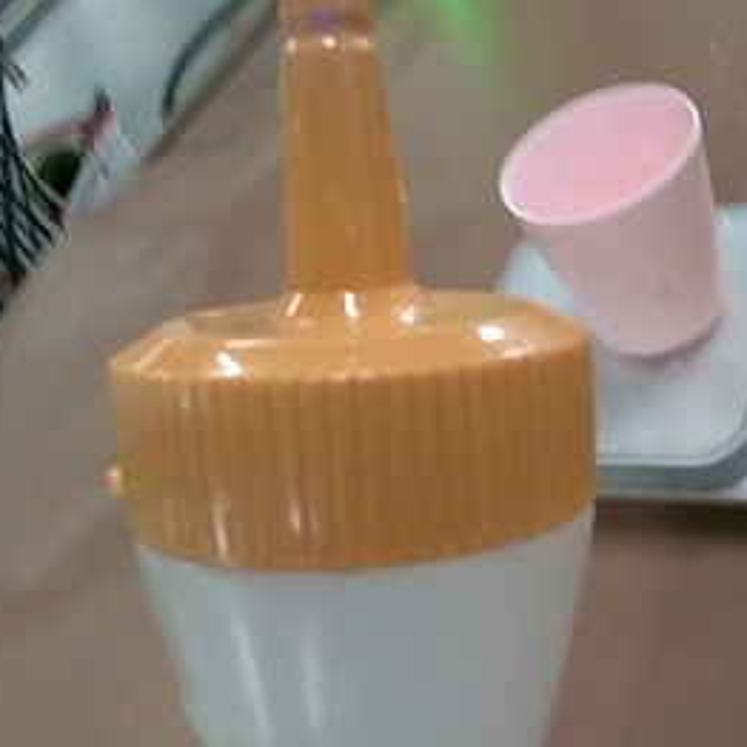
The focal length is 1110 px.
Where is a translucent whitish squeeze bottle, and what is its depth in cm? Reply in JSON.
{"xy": [357, 454], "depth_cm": 9.7}
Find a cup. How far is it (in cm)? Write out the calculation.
Position in the image: (605, 183)
Opposite edges: (589, 94), (636, 355)
Size in the image = √((636 − 589)² + (355 − 94)²) = 265 px
Physical size ≈ 10.2 cm
Depth = focal length × physical size / size in the image = 1110 × 10.2 / 265 = 42.7 cm
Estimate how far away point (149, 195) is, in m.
0.847
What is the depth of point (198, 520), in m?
0.101
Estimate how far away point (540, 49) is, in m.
0.722
